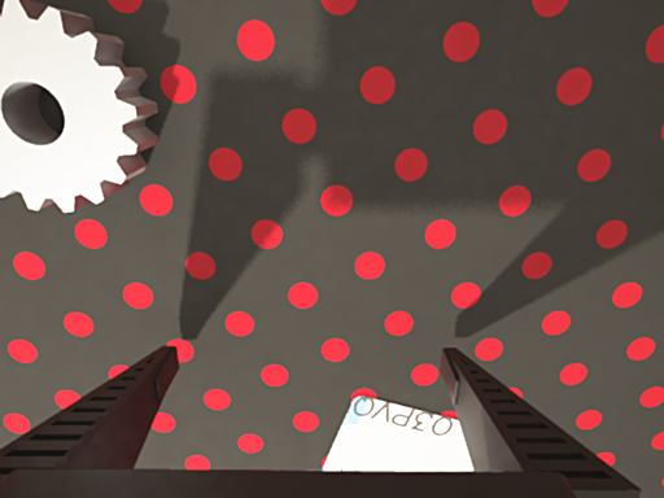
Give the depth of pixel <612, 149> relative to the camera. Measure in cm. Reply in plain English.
Depth: 14 centimetres.
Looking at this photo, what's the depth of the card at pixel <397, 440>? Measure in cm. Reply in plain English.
Close to 18 centimetres.
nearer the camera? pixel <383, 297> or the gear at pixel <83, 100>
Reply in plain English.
The gear at pixel <83, 100> is nearer.
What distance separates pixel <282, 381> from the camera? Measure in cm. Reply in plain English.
Approximately 17 centimetres.
